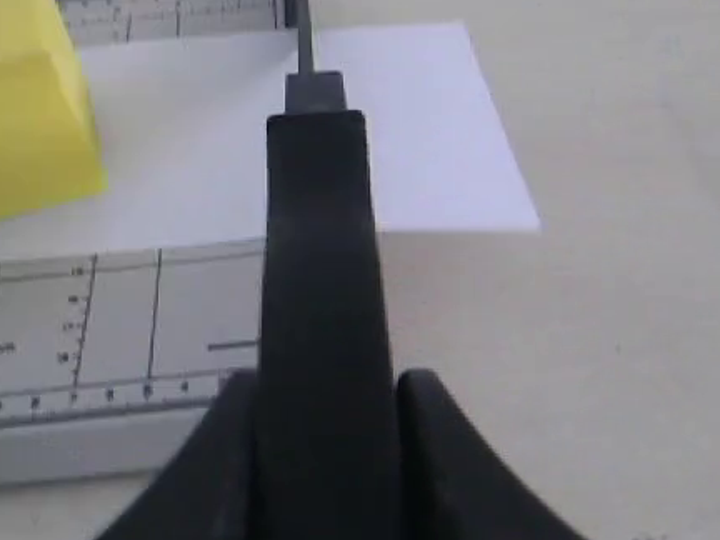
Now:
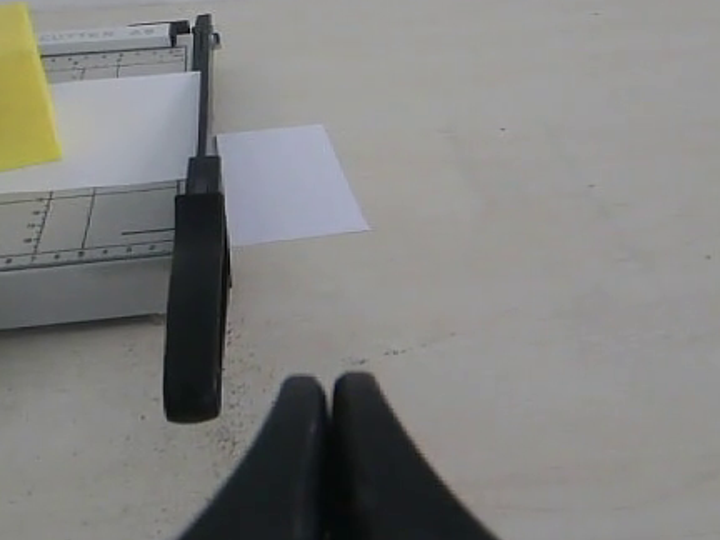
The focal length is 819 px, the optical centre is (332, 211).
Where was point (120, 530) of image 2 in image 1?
out of view
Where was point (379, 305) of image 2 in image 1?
[605, 445]
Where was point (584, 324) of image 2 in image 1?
out of view
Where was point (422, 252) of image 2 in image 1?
[658, 337]
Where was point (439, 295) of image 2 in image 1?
[700, 428]
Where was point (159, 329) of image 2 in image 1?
hidden
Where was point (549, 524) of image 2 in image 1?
out of view
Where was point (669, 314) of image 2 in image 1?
out of view
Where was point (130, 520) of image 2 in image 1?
out of view
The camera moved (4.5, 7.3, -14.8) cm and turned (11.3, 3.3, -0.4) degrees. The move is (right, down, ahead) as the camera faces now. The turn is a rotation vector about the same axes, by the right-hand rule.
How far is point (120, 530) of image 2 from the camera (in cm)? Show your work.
Match in image 1: out of view, so can't triangulate
Depth ≈ 29.4 cm
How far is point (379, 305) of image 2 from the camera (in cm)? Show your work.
Match in image 1: (605, 445)
Lens distortion: small
Corrected for the turn = (605, 445) rotated by (-11.3, -3.3, 0.4) degrees = (571, 628)
Disparity in y = 628 - 305 = 323 px
Pixels from centre = 628 - 211 = 417 px
Depth = (focal length · move down - pixels from centre · move ahead) / disparity = (819 · 7.3 - 417 · (-14.8)) / 323 = (5978.7 - (-6171.6)) / 323 = 12150.3 / 323 = 37.6 cm
